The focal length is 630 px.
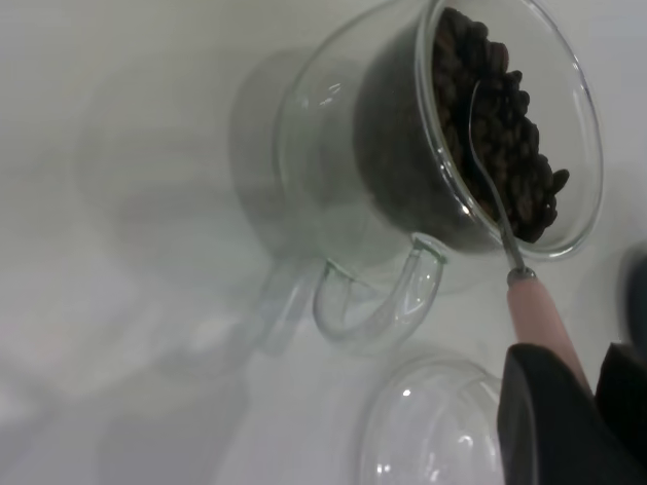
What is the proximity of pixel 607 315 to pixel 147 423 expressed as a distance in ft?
0.878

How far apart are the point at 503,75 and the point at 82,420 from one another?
0.171 metres

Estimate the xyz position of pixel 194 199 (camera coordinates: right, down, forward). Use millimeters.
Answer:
(-42, -14, 208)

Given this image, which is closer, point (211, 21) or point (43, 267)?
point (43, 267)

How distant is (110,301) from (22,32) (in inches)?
3.24

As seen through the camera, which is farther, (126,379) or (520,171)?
(520,171)

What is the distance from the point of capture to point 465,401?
0.869ft

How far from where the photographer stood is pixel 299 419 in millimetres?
215

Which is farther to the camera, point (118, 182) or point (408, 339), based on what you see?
point (408, 339)

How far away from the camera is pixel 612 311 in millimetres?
355

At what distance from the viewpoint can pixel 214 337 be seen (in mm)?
201

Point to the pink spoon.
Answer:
(539, 314)

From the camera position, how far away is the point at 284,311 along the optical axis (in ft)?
0.721

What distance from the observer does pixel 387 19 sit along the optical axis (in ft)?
0.947

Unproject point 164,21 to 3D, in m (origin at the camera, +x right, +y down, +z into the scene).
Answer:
(-0.054, -0.075, 0.216)

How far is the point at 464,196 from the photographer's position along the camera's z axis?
0.168m

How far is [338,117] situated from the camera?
0.841 feet

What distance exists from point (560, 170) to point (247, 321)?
0.119 metres
